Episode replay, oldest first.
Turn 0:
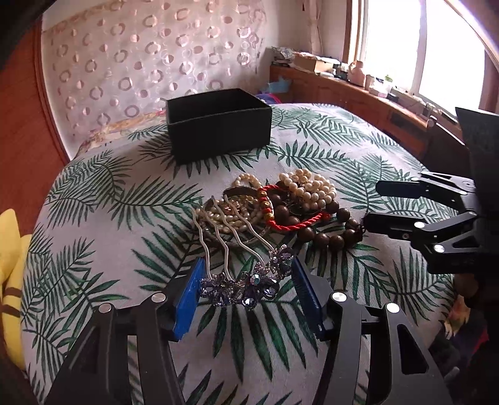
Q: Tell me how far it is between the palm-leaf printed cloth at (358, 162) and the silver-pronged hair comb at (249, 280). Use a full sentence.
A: Measured point to point, the palm-leaf printed cloth at (358, 162) and the silver-pronged hair comb at (249, 280) are 0.234m apart.
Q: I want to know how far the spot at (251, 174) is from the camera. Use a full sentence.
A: The picture puts the spot at (251, 174) at a depth of 0.210m.
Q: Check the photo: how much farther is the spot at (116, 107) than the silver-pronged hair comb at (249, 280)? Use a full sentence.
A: Relative to the silver-pronged hair comb at (249, 280), the spot at (116, 107) is further back by 1.271m.
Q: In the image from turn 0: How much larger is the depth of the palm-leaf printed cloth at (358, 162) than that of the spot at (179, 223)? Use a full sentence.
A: The palm-leaf printed cloth at (358, 162) is farther from the camera than the spot at (179, 223) by 0.073m.
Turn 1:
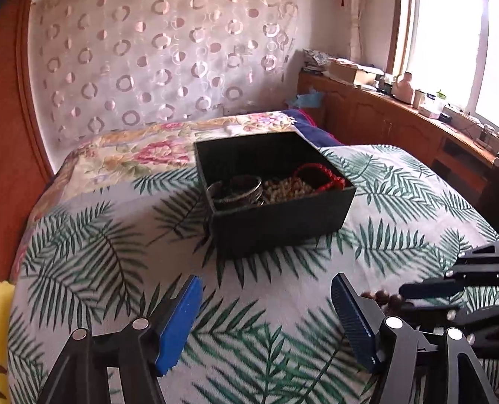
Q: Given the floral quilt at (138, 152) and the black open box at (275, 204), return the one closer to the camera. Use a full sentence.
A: Between the black open box at (275, 204) and the floral quilt at (138, 152), the nearer to the camera turns out to be the black open box.
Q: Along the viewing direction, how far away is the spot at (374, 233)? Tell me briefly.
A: The spot at (374, 233) sits 0.217m from the camera.
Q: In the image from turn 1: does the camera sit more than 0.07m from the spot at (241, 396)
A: yes
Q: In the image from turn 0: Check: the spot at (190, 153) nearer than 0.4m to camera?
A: yes
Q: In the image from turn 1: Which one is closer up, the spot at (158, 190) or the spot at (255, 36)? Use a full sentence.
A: In the depth comparison of the spot at (158, 190) and the spot at (255, 36), the closer one is the spot at (158, 190).
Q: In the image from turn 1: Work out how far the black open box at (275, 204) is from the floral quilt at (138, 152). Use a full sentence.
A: Measured point to point, the black open box at (275, 204) and the floral quilt at (138, 152) are 1.016m apart.
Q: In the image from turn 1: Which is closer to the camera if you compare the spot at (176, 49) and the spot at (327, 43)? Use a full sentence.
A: In the depth comparison of the spot at (176, 49) and the spot at (327, 43), the closer one is the spot at (176, 49).
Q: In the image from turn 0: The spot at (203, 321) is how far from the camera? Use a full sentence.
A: The z-distance from the camera to the spot at (203, 321) is 0.111m.
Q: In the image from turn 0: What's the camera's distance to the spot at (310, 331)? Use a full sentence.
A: The picture puts the spot at (310, 331) at a depth of 0.106m.
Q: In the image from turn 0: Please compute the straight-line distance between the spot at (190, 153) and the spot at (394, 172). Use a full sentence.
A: The segment joining the spot at (190, 153) and the spot at (394, 172) has a length of 0.296m.
